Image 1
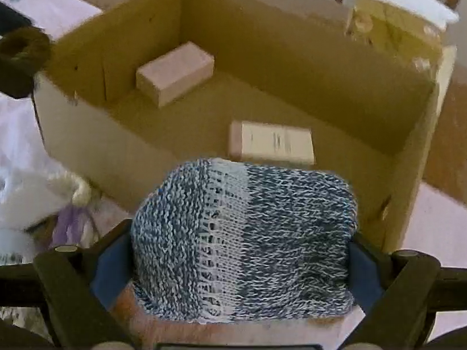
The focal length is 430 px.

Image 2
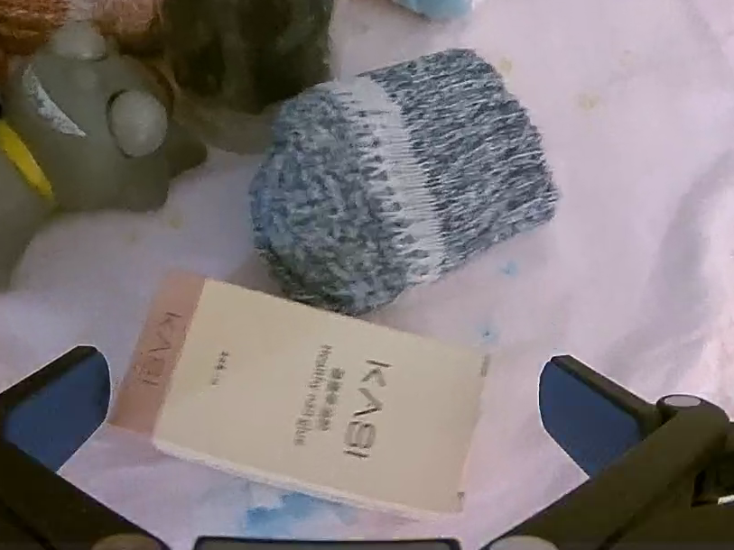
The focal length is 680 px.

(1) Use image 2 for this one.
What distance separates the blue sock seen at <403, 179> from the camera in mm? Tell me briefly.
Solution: 152 mm.
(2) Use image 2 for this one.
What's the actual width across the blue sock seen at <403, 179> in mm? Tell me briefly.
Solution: Probably around 52 mm.
